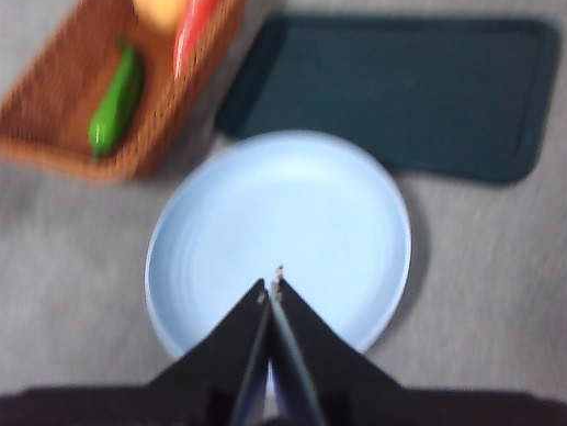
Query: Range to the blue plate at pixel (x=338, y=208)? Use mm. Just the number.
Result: 383
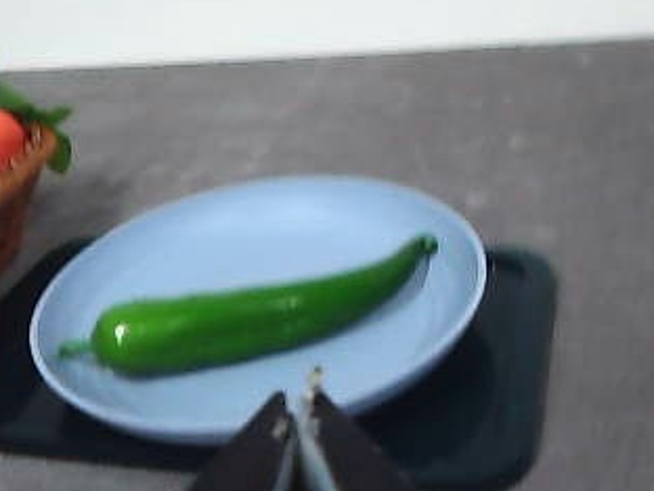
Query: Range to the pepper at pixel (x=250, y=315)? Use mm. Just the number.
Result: 391
